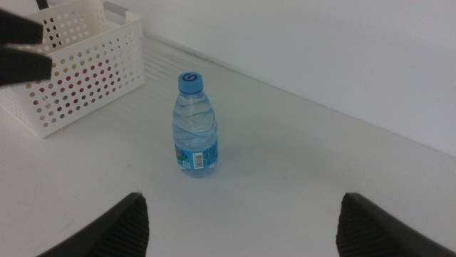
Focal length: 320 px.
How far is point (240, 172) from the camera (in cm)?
51.9
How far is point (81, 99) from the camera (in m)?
0.580
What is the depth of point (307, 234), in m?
0.435
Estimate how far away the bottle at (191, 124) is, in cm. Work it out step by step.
True size ~ 6.0 cm
Endpoints: (172, 125), (215, 123)
Apparent size = sqrt((215 - 172)**2 + (125 - 123)**2) = 43 px
Distance from the camera = focal length * true size / apparent size = 320 * 6.0 / 43 = 44.7 cm
